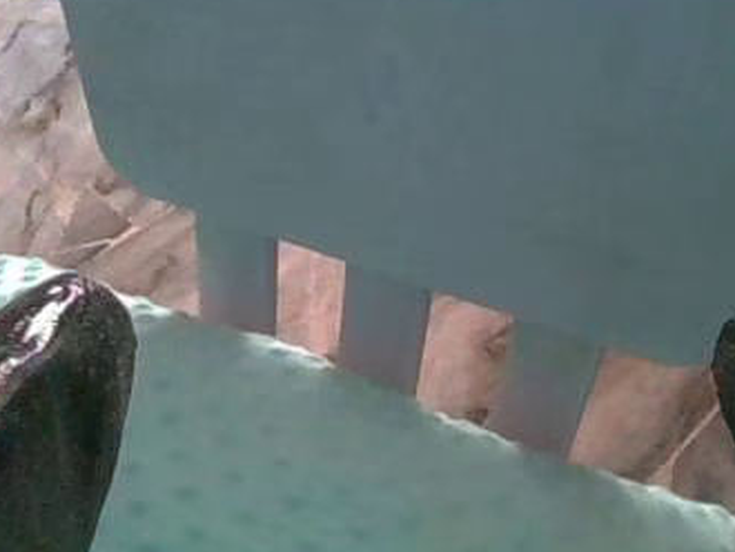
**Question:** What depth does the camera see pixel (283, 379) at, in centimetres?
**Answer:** approximately 42.9 centimetres

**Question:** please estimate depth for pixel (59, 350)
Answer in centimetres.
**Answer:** approximately 8.2 centimetres

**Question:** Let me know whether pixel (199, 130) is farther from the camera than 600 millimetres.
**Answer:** no

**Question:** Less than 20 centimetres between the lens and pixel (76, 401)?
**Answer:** yes

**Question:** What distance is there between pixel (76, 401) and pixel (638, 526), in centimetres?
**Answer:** approximately 34.5 centimetres

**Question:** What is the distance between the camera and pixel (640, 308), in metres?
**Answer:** approximately 0.406 metres

